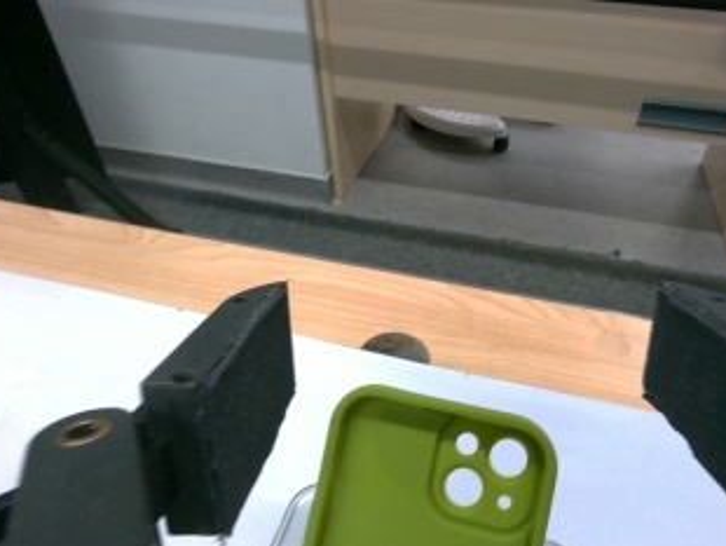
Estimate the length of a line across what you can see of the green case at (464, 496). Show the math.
Real span ≈ 7.5 cm
Edges: (322, 470), (548, 512)
Span in pixels = √((548 - 322)² + (512 - 470)²) = 230 px
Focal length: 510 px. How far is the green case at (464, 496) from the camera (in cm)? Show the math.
Depth = focal length · real span / span in pixels = 510 · 7.5 / 230 = 16.6 cm
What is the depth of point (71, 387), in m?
0.298
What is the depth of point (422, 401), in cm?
16.9
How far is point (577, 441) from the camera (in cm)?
27.8
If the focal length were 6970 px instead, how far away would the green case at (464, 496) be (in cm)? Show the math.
Depth = focal length · real span / span in pixels = 6970 · 7.5 / 230 = 227.3 cm
